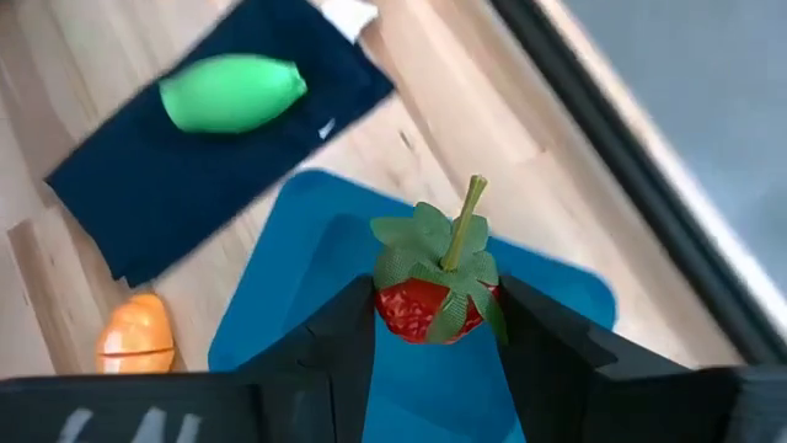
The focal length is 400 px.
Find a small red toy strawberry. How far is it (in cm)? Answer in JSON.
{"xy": [435, 270], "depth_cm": 9.4}
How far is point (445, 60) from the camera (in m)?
0.293
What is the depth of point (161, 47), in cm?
31.7
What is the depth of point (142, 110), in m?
0.291
